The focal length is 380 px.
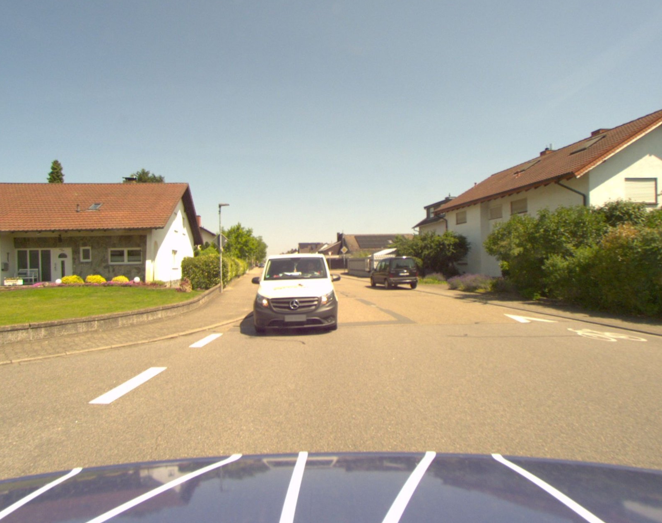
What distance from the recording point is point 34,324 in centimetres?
1037

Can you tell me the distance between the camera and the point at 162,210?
74.5ft

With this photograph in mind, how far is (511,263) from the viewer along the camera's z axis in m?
15.2

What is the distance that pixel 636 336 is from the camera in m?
8.66

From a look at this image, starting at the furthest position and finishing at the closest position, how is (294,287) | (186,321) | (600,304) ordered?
(600,304) → (186,321) → (294,287)

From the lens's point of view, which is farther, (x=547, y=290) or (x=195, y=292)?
(x=195, y=292)

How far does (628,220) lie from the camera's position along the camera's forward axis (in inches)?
574

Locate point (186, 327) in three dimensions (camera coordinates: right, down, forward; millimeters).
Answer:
(-3993, 1812, 10021)

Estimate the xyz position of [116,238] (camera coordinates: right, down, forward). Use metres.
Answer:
(-12.99, -1.35, 21.78)

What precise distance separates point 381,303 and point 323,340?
7.14 m

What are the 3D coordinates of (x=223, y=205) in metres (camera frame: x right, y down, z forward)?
(-5.74, -2.94, 19.35)

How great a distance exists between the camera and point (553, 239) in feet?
44.8

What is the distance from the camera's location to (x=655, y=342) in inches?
324

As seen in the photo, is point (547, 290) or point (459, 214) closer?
point (547, 290)

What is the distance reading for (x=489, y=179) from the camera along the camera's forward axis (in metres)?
31.9

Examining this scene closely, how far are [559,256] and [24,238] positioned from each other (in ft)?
88.7

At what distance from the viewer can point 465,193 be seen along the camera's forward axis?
31563mm

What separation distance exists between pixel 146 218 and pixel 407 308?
1624 cm

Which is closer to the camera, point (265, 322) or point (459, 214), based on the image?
point (265, 322)

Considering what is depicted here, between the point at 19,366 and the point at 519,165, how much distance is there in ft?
103

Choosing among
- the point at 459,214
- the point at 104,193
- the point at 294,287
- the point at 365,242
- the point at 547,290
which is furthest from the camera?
the point at 365,242

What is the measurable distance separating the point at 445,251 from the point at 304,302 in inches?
760

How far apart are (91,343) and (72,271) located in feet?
56.4
